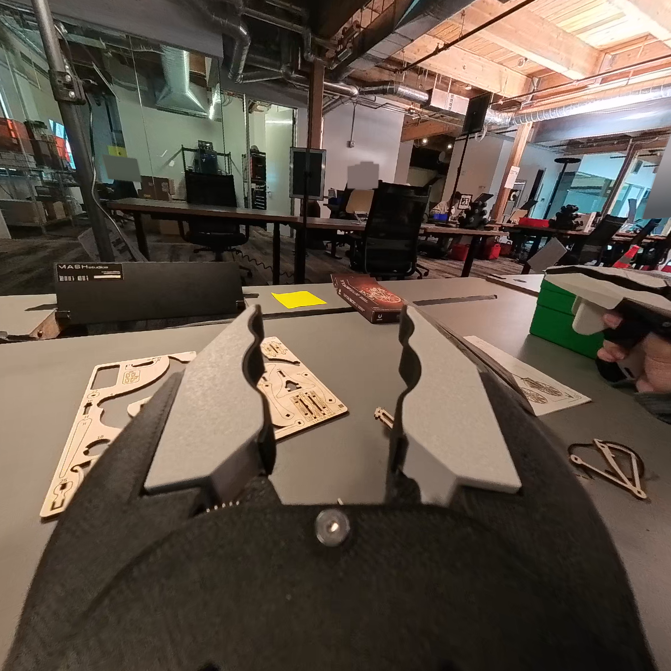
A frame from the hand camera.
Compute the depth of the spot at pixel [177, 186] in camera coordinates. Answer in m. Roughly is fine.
Approximately 4.86 meters.
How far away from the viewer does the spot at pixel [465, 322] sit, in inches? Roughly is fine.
Approximately 19 inches.
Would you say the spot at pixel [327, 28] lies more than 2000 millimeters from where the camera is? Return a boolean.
True
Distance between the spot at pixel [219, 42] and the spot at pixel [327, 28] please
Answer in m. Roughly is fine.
Approximately 1.41 meters.
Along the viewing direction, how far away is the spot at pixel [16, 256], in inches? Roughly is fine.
Approximately 119 inches.
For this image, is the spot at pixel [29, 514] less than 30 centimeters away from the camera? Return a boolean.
True
